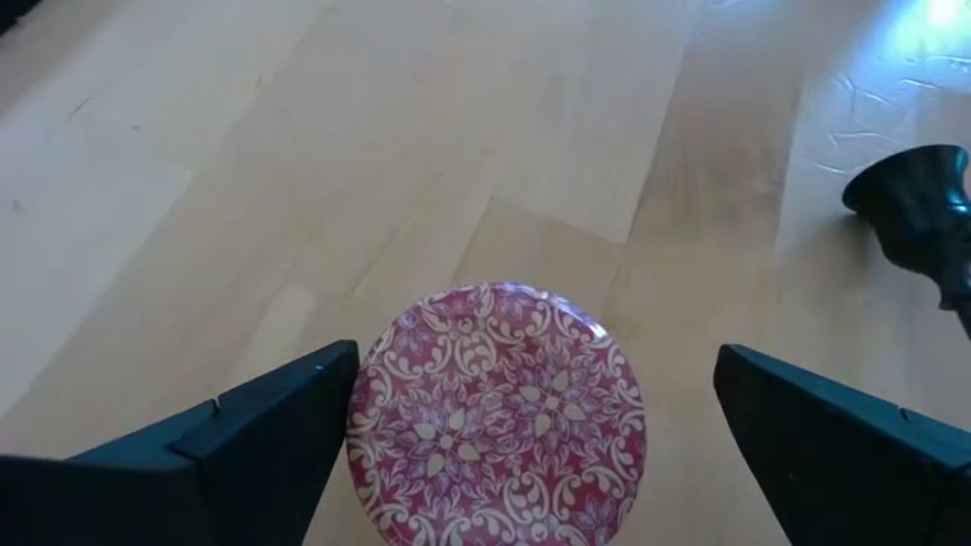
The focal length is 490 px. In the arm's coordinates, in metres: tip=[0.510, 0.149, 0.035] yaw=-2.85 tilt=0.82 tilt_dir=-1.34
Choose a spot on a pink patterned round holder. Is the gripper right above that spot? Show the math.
Pink patterned round holder: pixel (496, 434)
Where the gripper would land: (535, 363)
Gap right in the image ≈ -0.009 m
Gap up in the image ≈ -0.015 m
Image right, in the arm's axes = (cos(yaw), sin(yaw)) = (cos(-2.85), sin(-2.85)) = (-0.958, -0.287)
Image up, in the arm's axes = (-sin(yaw), cos(yaw)) = (0.287, -0.958)
Move = gap right × image right + gap up × image up = -0.009 × (-0.958, -0.287) + (-0.015) × (0.287, -0.958) = (0.004, 0.017) m
Target = tip + move = (0.510, 0.149) + (0.004, 0.017) = (0.514, 0.166) m
Distance to move = √(0.004² + 0.017²) = 0.017 m
Lined up (within 0.02 m)? 0.017 < 0.02, so yes
